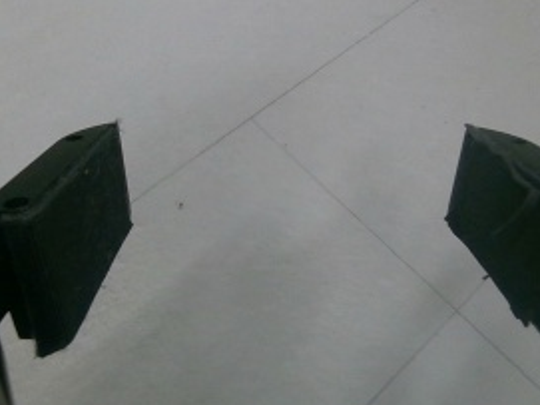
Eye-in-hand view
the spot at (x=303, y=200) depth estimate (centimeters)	14.5
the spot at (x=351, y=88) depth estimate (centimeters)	16.7
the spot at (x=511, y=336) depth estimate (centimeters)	12.5
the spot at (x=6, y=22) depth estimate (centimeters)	18.6
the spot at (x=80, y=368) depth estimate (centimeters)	12.1
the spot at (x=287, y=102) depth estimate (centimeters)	16.4
